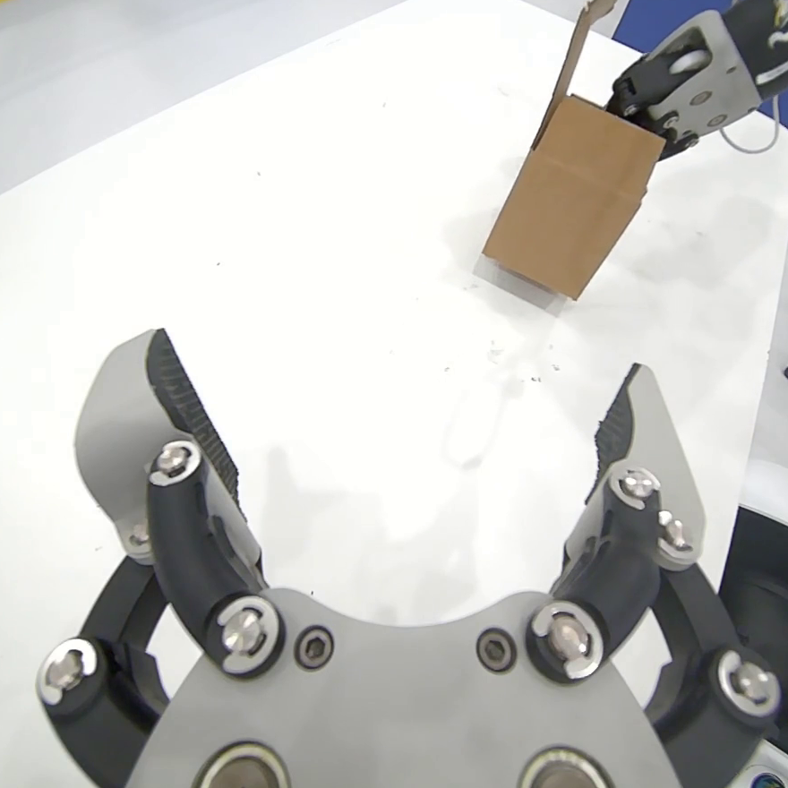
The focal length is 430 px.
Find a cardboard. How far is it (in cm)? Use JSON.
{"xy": [579, 190], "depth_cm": 26.7}
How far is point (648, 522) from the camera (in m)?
0.080
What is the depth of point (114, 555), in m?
0.217
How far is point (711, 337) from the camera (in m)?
0.360
